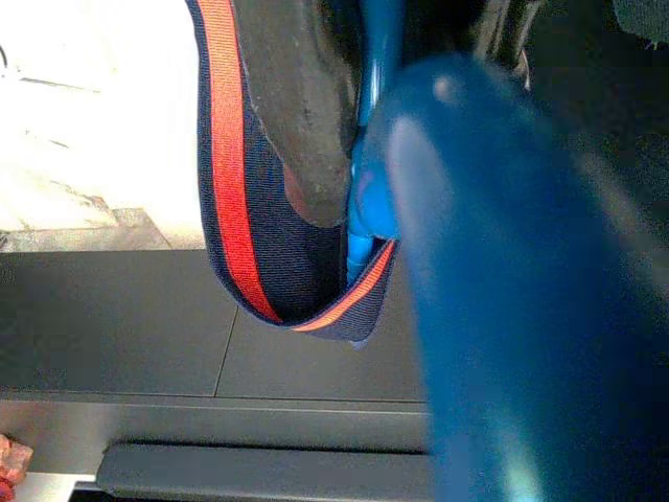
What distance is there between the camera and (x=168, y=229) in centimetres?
109.7

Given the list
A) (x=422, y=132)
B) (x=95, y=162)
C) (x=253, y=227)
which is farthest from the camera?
(x=95, y=162)

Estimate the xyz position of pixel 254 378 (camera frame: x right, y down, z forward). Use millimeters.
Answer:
(-125, 189, 647)

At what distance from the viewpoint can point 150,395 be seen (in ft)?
2.127

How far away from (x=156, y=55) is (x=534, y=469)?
0.910 meters

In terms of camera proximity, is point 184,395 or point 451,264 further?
point 184,395

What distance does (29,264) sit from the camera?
84.8cm

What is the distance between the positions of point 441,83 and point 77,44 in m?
0.941

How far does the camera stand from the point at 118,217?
3.520 feet

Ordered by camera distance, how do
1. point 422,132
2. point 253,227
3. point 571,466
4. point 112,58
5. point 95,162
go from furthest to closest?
point 95,162 > point 112,58 > point 253,227 > point 422,132 > point 571,466

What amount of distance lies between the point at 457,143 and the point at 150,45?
88.0 cm

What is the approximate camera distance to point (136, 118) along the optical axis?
2.860 feet

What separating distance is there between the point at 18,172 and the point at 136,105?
39.9 centimetres

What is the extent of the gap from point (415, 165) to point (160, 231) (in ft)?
3.768

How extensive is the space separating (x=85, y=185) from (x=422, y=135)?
114.1cm

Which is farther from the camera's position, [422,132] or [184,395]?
[184,395]

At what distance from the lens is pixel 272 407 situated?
61.7cm

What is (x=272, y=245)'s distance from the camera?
0.108 metres

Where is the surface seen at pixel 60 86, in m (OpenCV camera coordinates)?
(-0.554, -0.344, 0.831)

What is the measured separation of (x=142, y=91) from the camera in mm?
828

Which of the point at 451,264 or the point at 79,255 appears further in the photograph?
the point at 79,255

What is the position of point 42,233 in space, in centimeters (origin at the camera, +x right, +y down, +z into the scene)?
(-80.9, -6.4, 113.9)

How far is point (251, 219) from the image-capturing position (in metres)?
0.107
